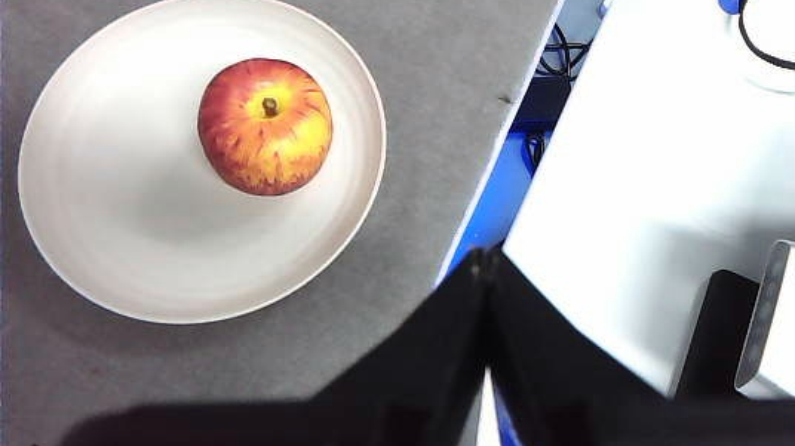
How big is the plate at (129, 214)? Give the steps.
Real size ≈ 19.4 cm
Edges: (130, 13), (273, 299)
Size in the image = sqrt((273 - 130)^2 + (299 - 13)^2) = 320 px
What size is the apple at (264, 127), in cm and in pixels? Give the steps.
Real size ≈ 7.6 cm
Edges: (264, 58), (264, 194)
Size in the image = 194 - 58 = 136 px
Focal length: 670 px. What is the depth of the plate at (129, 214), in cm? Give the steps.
Depth = focal length * real size / size in the image = 670 * 19.4 / 320 = 40.6 cm
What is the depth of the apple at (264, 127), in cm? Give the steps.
Depth = focal length * real size / size in the image = 670 * 7.6 / 136 = 37.4 cm
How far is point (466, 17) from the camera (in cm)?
46.4
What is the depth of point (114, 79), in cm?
40.6
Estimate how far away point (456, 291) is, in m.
0.109
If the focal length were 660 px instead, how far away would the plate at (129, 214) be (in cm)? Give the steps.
Depth = focal length * real size / size in the image = 660 * 19.4 / 320 = 40.0 cm
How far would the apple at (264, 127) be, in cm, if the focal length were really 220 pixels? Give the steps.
Depth = focal length * real size / size in the image = 220 * 7.6 / 136 = 12.3 cm
